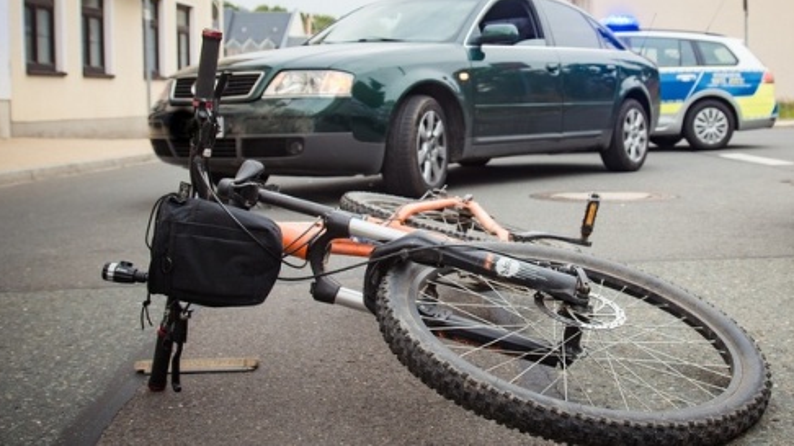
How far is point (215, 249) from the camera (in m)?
2.369
